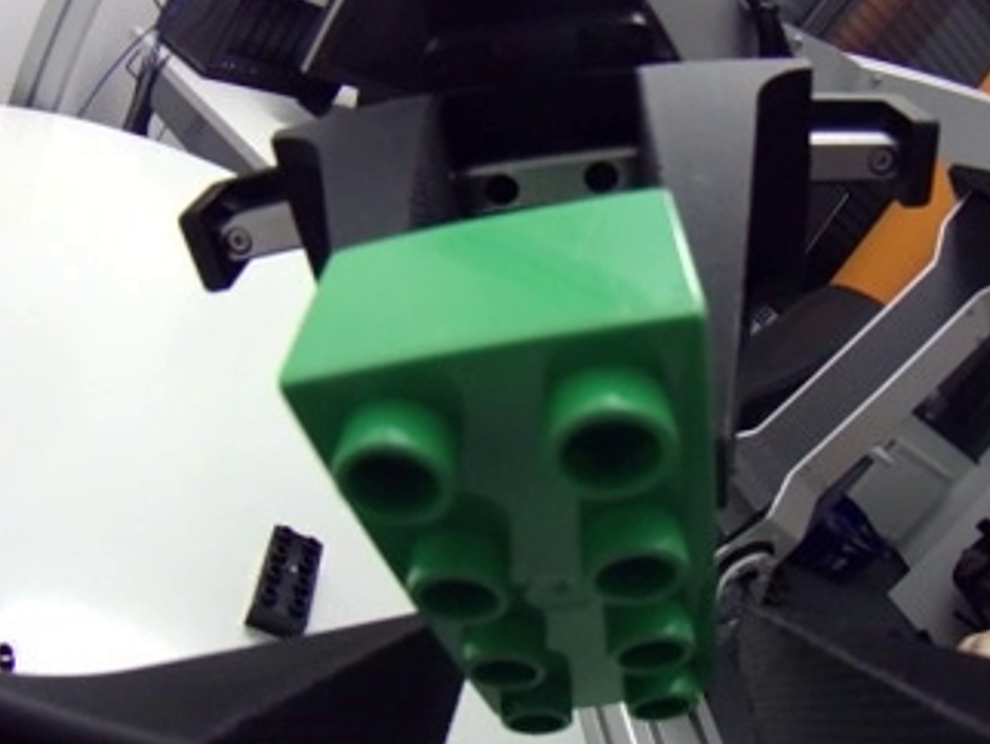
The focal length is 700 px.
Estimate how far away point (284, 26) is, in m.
1.01
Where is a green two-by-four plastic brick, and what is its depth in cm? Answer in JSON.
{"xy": [496, 355], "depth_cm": 4.7}
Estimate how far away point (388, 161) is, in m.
0.10
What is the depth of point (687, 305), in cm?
4.6
